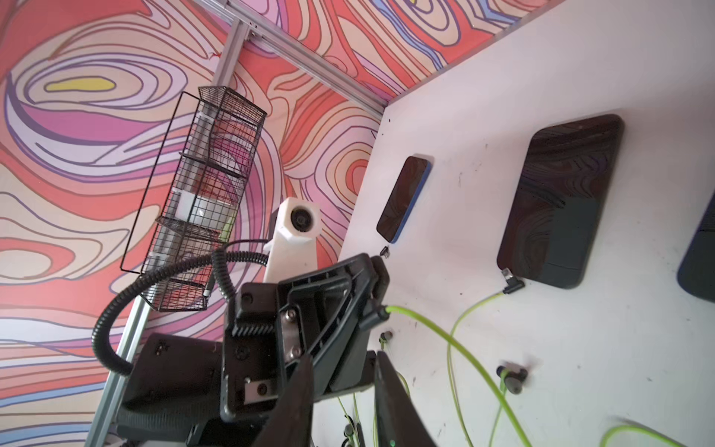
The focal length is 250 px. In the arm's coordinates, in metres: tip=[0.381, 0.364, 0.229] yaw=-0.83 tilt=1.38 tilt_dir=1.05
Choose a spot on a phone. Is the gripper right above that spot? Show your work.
Phone: at (567, 170)
Going straight down, the gripper lands at: (600, 418)
Offset right in the image ≈ 0.080 m, after correcting for the viewing angle (in raw pixels, the point is left of the landing spot)
Offset up in the image ≈ 0.172 m
Image right, in the arm's axes = (cos(yaw), sin(yaw)) = (cos(-0.83), sin(-0.83)) = (0.675, -0.738)
Image up, in the arm's axes = (-sin(yaw), cos(yaw)) = (0.738, 0.675)
Move = offset right × image right + offset up × image up = 0.080 × (0.675, -0.738) + 0.172 × (0.738, 0.675) = (0.181, 0.057) m
New position = tip + move = (0.381, 0.364) + (0.181, 0.057) = (0.562, 0.421) m
Distance to move = √(0.181² + 0.057²) = 0.190 m
Lined up (within 0.02 m)? 0.190 ≥ 0.02, so no
